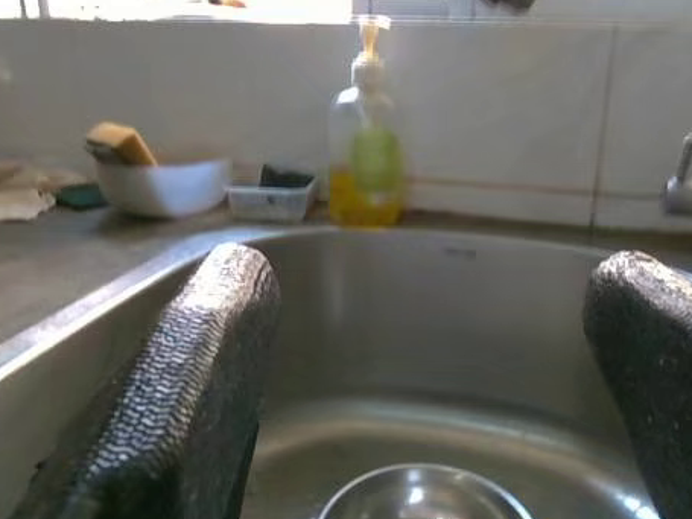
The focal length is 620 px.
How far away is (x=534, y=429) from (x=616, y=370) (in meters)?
0.532

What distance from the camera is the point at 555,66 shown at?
0.559 m

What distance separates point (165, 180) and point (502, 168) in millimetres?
326

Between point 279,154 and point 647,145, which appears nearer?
point 647,145

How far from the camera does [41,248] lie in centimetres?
53.3

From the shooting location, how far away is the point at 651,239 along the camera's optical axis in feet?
1.824

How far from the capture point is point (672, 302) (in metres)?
0.077

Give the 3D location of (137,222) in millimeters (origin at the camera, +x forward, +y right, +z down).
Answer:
(604, -200, -36)

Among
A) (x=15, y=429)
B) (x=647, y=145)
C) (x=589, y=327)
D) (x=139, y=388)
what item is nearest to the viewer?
(x=139, y=388)

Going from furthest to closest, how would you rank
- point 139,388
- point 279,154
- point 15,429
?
1. point 279,154
2. point 15,429
3. point 139,388

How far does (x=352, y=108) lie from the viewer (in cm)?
56.8

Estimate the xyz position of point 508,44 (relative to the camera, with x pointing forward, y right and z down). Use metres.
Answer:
(0.566, 0.154, -0.203)

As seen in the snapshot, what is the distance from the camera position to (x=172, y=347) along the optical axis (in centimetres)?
6.8

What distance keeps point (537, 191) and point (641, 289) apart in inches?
21.38

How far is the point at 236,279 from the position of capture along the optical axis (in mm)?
86

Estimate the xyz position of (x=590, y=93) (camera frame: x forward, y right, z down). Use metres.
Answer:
(0.557, 0.230, -0.155)

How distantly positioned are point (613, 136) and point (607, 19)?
123 mm

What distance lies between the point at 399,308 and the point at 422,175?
0.138 m

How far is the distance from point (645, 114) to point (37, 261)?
541 mm

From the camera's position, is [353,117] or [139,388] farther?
[353,117]

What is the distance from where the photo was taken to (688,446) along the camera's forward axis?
72 millimetres

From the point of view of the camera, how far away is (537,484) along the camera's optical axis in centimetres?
54.2

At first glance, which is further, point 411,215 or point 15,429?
point 411,215
